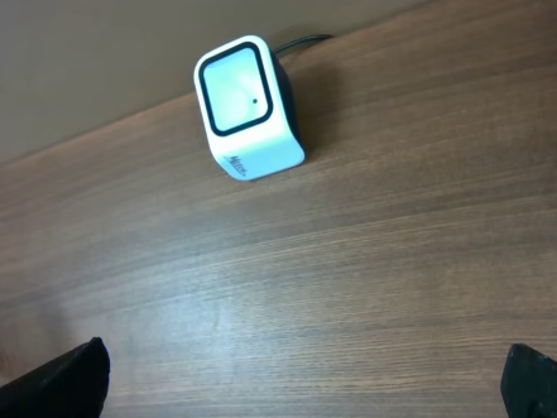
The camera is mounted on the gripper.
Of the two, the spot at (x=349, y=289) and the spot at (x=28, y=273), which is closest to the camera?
The spot at (x=349, y=289).

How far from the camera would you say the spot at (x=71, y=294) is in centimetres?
54.7cm.

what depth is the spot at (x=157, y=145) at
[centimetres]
56.1cm.

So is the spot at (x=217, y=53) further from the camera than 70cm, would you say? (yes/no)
No.

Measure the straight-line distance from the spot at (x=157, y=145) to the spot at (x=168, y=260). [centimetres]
16.5cm.

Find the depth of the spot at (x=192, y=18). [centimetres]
45.4cm.

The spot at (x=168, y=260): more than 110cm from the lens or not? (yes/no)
No.

